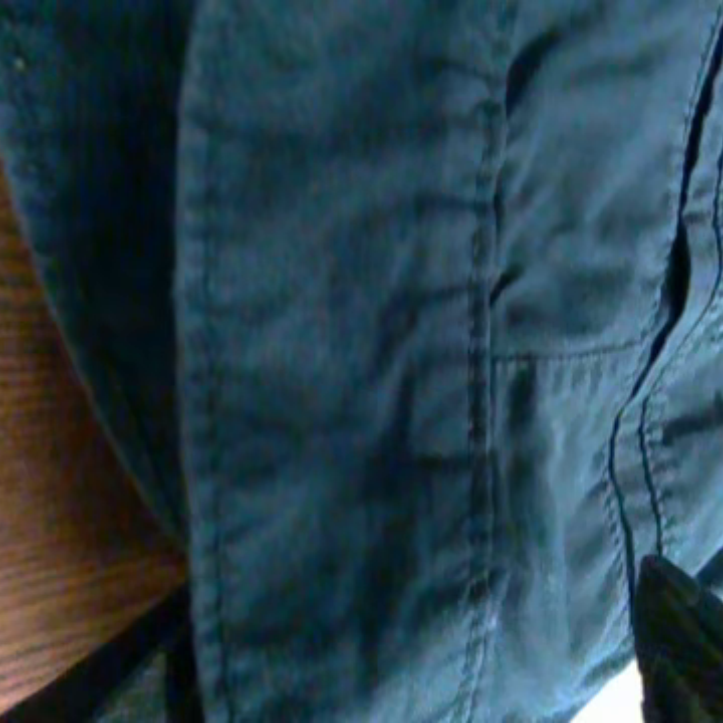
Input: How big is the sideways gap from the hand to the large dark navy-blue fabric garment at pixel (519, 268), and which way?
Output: 13 millimeters to the right
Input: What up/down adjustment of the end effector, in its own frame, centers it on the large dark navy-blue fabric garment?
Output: 41 millimeters up
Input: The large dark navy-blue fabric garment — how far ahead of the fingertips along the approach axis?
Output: approx. 28 millimeters
